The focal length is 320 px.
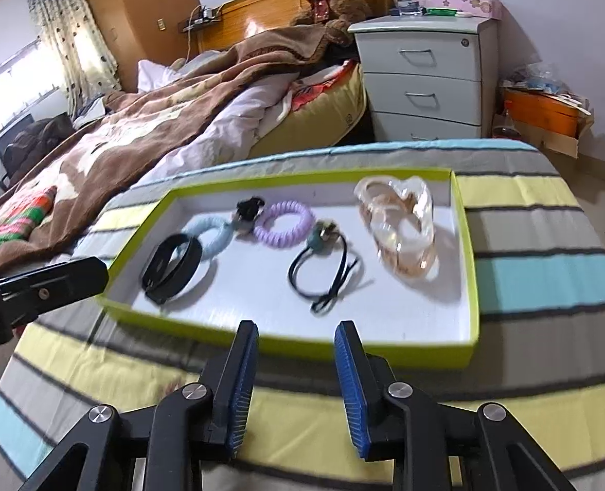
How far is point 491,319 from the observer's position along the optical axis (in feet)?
0.54

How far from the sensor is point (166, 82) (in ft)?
4.79

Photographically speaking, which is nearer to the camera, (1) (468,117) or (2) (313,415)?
(2) (313,415)

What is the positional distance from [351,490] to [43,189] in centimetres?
103.1

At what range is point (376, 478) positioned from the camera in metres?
0.12

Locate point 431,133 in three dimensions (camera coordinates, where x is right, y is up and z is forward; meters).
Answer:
(0.407, 0.353, 0.894)

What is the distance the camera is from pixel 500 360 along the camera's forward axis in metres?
0.14

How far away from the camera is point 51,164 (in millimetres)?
1315

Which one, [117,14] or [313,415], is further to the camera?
[117,14]

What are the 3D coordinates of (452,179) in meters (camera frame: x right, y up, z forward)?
(0.115, 0.050, 0.219)

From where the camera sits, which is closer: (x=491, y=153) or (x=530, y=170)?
(x=530, y=170)

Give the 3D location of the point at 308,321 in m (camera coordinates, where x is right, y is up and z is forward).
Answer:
(0.004, -0.048, 0.196)

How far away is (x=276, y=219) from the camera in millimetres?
279

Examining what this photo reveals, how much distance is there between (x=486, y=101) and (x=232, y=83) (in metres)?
0.75

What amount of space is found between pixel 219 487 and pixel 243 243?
0.623 ft

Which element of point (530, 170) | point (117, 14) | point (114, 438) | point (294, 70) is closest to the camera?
point (114, 438)

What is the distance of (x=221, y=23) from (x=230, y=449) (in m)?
2.16

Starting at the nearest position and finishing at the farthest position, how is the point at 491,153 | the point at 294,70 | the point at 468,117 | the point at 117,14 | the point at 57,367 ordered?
the point at 57,367, the point at 491,153, the point at 468,117, the point at 294,70, the point at 117,14

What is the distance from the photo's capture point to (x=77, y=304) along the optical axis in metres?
0.27

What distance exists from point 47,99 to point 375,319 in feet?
9.42

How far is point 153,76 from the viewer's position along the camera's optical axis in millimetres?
1620

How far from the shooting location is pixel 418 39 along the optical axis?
0.70 meters

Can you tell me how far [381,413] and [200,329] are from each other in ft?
0.45
